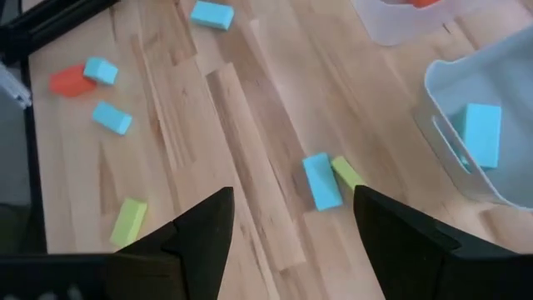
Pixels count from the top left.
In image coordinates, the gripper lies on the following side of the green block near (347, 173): left.
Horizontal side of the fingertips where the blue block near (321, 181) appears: right
